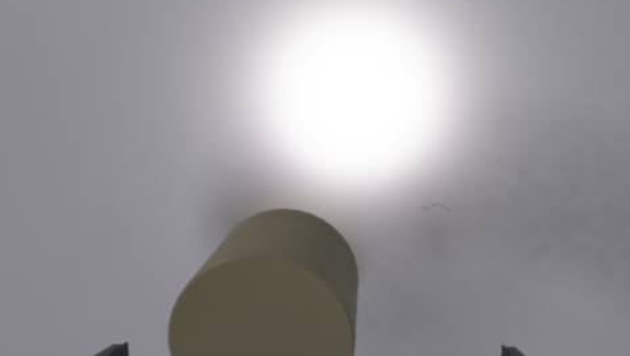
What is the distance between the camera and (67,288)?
7.17 inches

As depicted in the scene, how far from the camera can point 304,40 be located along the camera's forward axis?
6.29 inches

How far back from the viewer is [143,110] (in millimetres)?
168

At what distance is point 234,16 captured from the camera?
16.0 centimetres

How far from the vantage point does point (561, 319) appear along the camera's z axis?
6.65 inches

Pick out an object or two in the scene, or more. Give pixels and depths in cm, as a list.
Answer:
- cylinder [269,320]: 13.2 cm

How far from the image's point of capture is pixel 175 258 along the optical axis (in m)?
0.18

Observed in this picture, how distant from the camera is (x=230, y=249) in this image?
13.8 centimetres

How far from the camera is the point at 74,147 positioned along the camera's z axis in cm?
17.3

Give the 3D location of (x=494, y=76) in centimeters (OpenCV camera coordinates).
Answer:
(5.1, -2.9, 15.7)
